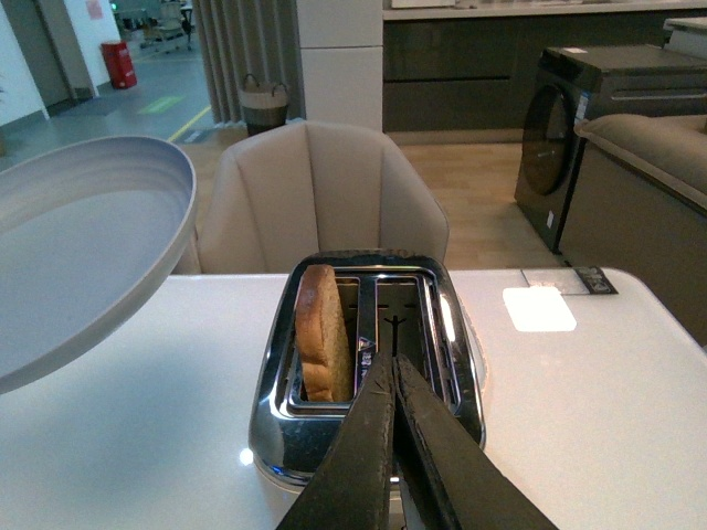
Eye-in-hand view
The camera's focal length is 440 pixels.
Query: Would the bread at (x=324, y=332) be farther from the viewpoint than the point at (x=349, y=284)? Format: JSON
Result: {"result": false}
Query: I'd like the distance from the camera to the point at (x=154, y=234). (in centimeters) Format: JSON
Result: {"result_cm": 28.1}
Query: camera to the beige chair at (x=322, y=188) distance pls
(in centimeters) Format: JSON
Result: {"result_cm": 92.5}
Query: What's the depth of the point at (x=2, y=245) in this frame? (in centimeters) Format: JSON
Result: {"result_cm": 30.4}
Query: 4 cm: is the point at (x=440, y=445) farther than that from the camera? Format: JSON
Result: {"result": true}
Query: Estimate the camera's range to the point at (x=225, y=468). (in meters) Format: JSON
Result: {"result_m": 0.462}
